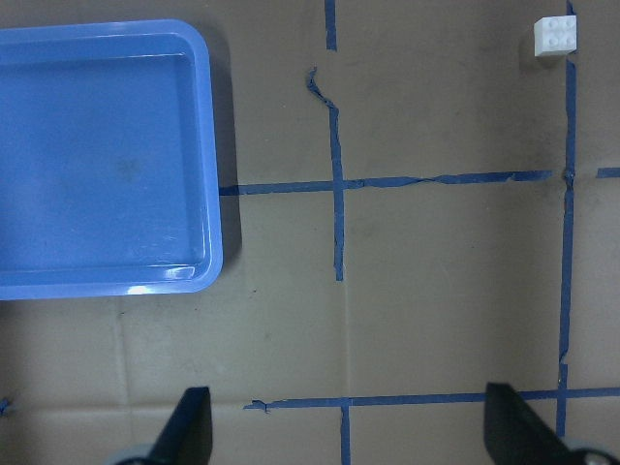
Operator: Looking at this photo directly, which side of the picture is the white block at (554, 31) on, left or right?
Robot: right
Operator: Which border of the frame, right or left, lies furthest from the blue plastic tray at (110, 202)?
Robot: right
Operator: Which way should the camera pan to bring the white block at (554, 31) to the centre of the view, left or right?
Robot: right
